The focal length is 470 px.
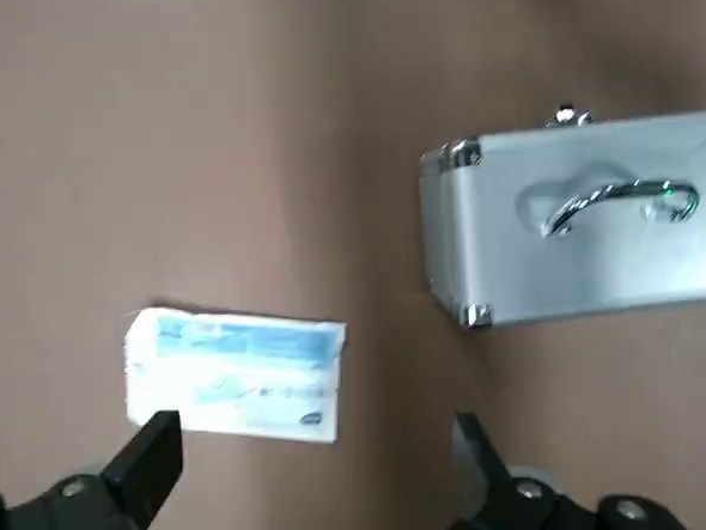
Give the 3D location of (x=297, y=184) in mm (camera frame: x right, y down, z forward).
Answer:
(-62, -89, 516)

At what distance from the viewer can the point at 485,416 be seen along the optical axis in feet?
1.847

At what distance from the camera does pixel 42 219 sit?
51.1 centimetres

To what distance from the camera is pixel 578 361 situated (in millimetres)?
559

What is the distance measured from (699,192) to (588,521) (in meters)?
0.378

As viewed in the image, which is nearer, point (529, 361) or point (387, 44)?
point (387, 44)

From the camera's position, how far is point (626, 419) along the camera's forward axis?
1.876ft

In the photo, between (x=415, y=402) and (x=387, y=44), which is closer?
(x=387, y=44)

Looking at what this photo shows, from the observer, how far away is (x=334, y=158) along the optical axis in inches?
20.24

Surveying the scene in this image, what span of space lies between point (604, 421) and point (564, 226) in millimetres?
328

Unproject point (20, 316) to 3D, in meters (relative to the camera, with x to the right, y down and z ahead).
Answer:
(-0.384, 0.060, 0.524)

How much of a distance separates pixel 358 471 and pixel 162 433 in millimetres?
491

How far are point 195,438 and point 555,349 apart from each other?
17.51 inches

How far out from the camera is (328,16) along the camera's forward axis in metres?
0.494

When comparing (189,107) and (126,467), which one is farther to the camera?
(189,107)

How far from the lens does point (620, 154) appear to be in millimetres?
370

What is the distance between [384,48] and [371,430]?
1.434 feet

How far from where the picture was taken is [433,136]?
51.6cm

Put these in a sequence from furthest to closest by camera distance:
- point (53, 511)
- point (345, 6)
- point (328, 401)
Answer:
1. point (328, 401)
2. point (345, 6)
3. point (53, 511)

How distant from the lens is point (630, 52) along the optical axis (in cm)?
51.4

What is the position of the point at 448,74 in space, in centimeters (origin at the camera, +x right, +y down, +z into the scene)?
(10.4, -20.7, 50.8)

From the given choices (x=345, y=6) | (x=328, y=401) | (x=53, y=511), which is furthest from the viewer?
(x=328, y=401)

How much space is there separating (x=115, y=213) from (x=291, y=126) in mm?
220
